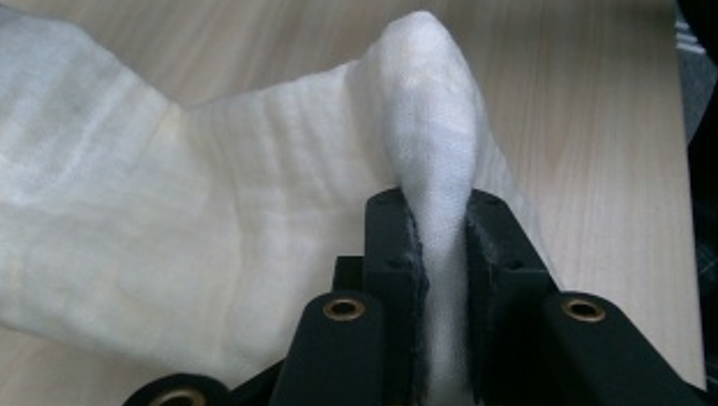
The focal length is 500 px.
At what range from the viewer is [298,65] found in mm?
259

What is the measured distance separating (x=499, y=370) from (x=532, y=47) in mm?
235

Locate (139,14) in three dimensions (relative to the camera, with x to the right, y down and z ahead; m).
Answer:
(-0.116, -0.100, 0.272)

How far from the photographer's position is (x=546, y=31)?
0.909ft

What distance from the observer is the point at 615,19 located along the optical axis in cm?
28.4

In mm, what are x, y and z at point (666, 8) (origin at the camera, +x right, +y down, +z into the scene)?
(187, -119, 291)

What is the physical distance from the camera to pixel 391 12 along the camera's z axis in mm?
279

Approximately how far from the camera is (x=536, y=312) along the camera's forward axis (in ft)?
0.240

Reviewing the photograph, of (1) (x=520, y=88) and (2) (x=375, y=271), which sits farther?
(1) (x=520, y=88)

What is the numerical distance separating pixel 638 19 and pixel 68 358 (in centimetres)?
33.3

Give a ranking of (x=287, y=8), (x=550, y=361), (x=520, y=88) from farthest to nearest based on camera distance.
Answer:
(x=287, y=8)
(x=520, y=88)
(x=550, y=361)

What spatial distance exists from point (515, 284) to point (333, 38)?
8.73 inches

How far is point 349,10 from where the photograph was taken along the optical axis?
0.279 m

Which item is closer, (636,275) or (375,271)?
(375,271)

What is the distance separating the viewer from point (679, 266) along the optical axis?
21.5 centimetres

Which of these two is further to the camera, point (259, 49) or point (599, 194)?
point (259, 49)

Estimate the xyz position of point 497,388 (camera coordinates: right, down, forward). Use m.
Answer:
(0.023, 0.030, 0.080)

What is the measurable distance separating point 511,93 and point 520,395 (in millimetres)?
204

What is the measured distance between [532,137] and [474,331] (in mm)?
180

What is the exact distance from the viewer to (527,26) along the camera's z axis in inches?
10.96

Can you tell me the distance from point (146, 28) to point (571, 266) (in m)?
0.242

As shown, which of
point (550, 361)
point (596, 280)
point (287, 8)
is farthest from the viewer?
point (287, 8)

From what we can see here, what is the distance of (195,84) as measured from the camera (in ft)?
0.825
